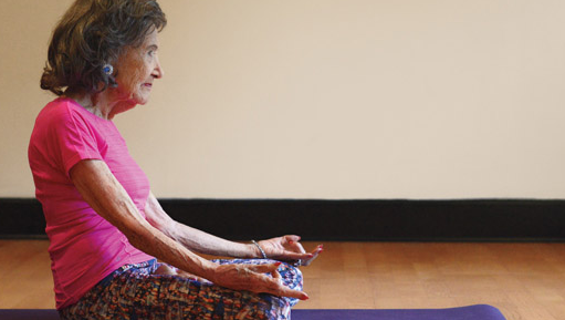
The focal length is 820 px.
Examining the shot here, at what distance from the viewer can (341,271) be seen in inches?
138

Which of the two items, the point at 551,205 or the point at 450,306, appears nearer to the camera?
the point at 450,306

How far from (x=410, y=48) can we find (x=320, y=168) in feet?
2.48

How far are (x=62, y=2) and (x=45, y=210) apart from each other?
6.60 feet

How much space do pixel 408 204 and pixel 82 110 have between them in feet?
7.03

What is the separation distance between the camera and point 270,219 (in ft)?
13.7

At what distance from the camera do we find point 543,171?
4.07 meters

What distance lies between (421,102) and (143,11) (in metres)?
2.00

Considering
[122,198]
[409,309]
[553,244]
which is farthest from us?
[553,244]

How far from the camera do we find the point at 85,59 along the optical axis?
2.37 metres

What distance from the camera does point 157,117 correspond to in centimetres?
419

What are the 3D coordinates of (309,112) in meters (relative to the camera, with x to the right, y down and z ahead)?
(0.13, -0.24, 4.14)

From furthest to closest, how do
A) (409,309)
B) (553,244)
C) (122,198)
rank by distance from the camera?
(553,244)
(409,309)
(122,198)

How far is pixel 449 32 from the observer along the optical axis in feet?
13.2

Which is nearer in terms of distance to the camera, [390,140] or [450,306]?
[450,306]

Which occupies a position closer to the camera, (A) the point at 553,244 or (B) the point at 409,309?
(B) the point at 409,309

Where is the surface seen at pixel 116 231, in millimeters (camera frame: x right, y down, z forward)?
(-504, 219, 2498)

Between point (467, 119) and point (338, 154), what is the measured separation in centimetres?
67

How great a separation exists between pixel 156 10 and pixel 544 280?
191 centimetres

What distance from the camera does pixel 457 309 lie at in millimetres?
2815

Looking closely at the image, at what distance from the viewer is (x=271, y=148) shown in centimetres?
418

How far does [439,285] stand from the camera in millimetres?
3249

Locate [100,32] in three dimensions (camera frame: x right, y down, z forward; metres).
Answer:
(-0.52, -0.37, 2.37)
